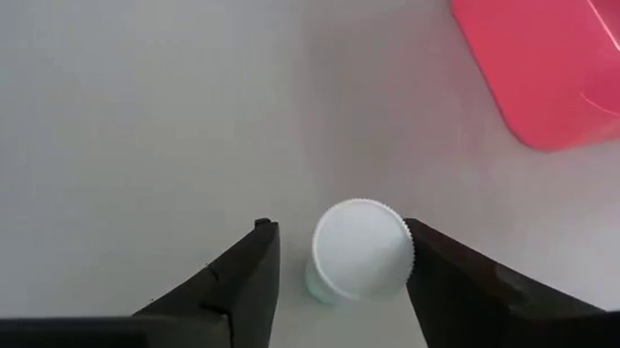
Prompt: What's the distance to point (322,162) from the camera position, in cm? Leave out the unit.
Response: 16.2

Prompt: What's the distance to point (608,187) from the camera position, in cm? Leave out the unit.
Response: 16.7

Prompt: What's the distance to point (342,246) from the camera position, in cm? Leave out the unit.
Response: 8.2

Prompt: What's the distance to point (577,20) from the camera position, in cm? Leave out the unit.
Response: 11.9

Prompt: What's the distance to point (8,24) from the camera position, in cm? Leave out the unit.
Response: 17.7

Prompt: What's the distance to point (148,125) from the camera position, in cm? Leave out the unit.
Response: 16.3

